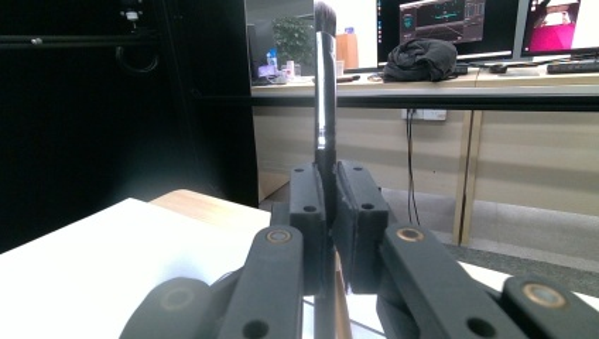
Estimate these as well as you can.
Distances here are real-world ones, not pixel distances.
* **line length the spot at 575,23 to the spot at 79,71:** 1927 millimeters
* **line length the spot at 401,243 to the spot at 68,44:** 1444 millimeters
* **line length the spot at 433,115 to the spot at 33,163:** 1508 millimeters
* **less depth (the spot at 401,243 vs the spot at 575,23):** The spot at 401,243
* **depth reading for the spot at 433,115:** 1253 millimeters
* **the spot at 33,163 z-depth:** 1072 millimeters
